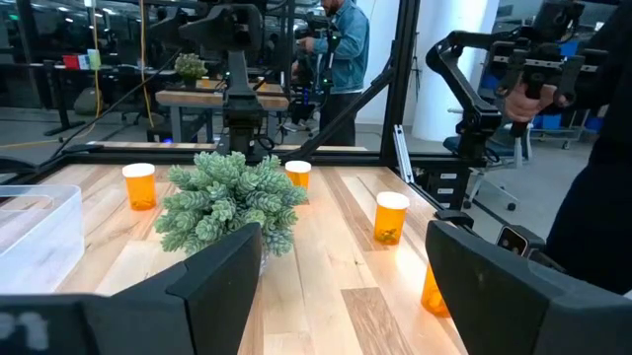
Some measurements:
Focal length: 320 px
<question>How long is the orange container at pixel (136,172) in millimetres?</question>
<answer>77 mm.</answer>
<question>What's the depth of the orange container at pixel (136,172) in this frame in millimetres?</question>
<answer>509 mm.</answer>
